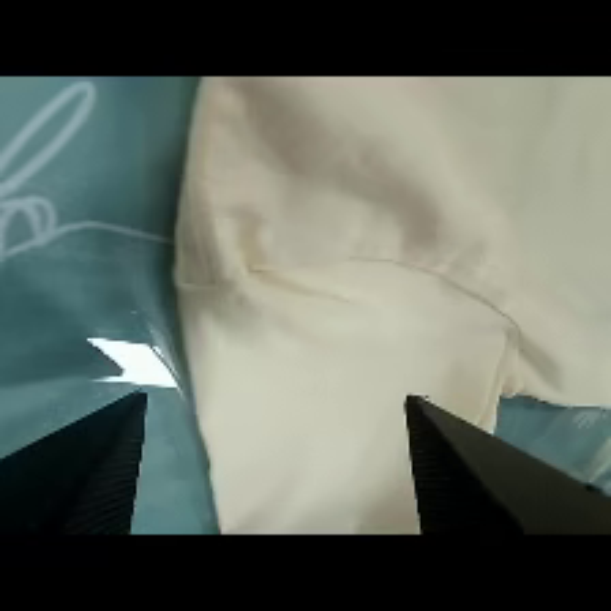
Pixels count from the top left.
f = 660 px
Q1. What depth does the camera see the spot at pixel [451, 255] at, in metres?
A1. 0.240 metres

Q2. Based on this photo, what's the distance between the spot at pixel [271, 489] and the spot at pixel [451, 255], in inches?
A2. 4.5 inches

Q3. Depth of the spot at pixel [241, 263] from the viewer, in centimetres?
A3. 17.6 centimetres

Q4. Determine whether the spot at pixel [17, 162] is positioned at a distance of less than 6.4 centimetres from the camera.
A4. No

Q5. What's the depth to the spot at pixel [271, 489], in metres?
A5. 0.259 metres

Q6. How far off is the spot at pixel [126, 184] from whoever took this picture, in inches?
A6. 5.7 inches

